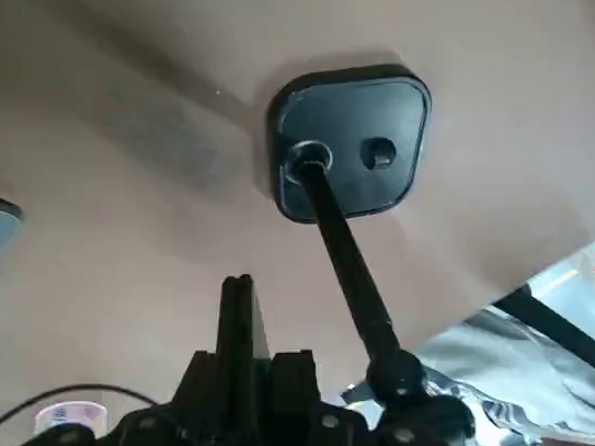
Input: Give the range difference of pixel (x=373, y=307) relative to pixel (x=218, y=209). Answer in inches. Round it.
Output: -5 in
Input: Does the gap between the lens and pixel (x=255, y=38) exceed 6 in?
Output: Yes
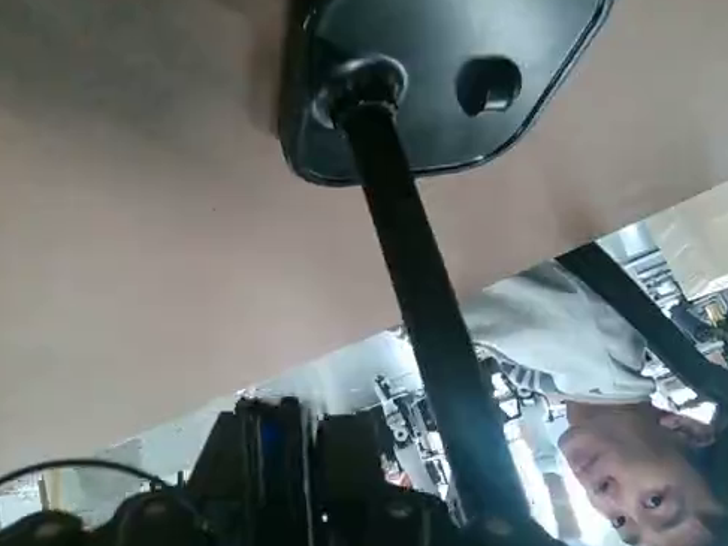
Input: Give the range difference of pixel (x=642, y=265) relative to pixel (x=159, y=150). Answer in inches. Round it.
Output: 166 in
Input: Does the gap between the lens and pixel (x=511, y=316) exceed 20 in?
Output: Yes
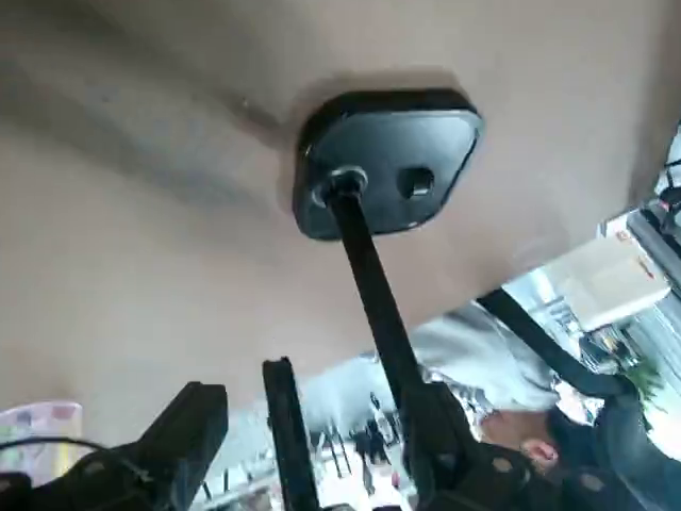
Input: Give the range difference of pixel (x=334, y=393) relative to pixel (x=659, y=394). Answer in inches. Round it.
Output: -38 in
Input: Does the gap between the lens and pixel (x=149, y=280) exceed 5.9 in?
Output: Yes
